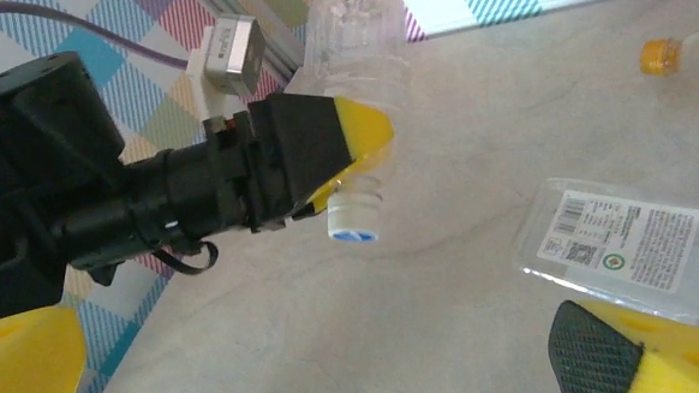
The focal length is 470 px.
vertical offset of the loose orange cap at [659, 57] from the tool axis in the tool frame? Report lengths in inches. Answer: Go 1.1 in down.
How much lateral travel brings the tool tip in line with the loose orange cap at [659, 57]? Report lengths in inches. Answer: Should be 11.3 in right.
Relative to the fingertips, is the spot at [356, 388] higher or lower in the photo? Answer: The spot at [356, 388] is lower in the photo.
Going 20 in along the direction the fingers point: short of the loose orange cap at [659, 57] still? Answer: No
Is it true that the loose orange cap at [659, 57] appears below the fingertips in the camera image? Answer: No.
